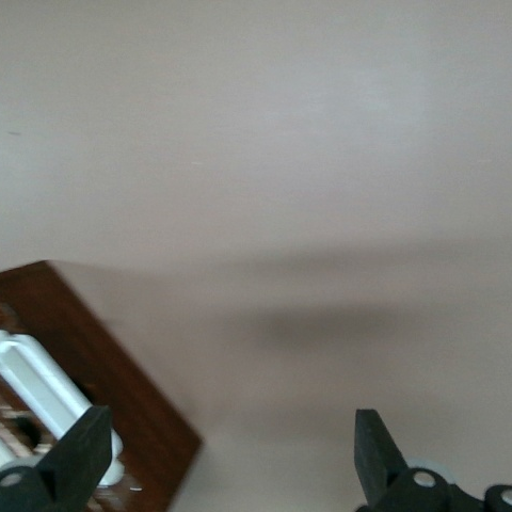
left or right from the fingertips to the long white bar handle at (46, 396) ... Left
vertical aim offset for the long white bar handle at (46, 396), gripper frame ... Down: 0.13 m
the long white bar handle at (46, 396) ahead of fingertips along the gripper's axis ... 0.25 m
